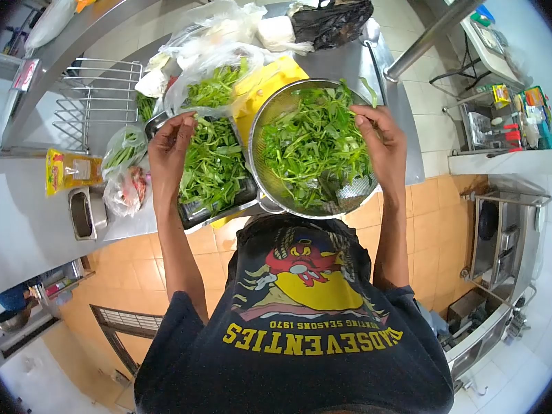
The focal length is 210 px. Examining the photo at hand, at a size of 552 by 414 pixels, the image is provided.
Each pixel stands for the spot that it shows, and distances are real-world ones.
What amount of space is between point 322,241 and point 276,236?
96 mm

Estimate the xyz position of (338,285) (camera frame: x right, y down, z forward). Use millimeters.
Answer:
(94, 117, 294)

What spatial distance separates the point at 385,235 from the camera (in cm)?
33.3

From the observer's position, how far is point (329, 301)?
0.839 ft

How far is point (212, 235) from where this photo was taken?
4.733ft

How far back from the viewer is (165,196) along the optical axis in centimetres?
28.1

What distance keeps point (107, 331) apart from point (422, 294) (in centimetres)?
354.8

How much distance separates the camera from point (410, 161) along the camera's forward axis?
51.7 centimetres

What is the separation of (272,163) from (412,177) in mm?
407

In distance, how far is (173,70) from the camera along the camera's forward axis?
0.500 meters

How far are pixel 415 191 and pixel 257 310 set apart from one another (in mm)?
1555

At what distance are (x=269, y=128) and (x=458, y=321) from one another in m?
2.148

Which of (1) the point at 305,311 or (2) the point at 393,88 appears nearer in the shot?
(1) the point at 305,311

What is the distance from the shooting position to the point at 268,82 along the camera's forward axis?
49.1 cm

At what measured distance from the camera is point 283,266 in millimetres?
337

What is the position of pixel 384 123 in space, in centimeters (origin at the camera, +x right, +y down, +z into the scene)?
(14.9, -11.4, 24.7)

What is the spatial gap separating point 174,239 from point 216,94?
1.119 feet

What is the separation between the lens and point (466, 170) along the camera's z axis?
1213 millimetres

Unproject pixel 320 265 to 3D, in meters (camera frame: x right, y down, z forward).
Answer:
(0.075, 0.100, 0.347)
